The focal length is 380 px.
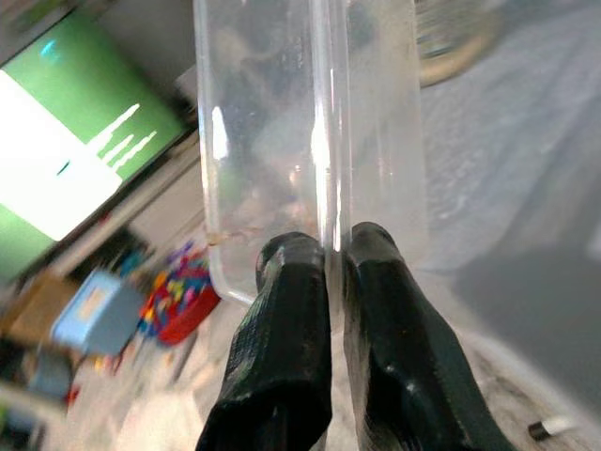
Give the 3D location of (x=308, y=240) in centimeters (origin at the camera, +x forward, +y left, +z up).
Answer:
(9.0, -0.2, -0.5)

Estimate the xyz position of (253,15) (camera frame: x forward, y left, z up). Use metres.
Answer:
(0.137, 0.017, 0.073)

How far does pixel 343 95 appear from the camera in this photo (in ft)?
0.311

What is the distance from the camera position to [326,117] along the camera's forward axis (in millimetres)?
94

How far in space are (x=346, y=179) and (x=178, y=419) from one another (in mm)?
1220

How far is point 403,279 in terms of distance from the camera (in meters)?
0.072

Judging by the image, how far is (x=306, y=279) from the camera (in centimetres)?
7.0

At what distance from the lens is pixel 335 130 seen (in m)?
0.094

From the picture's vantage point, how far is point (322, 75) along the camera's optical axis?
0.094 metres

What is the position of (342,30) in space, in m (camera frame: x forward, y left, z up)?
(0.096, -0.011, 0.048)

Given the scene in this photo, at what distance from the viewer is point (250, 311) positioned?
0.227 feet

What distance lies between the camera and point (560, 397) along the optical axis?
0.712 meters

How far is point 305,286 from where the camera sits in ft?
0.223

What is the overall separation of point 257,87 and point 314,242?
0.245 feet
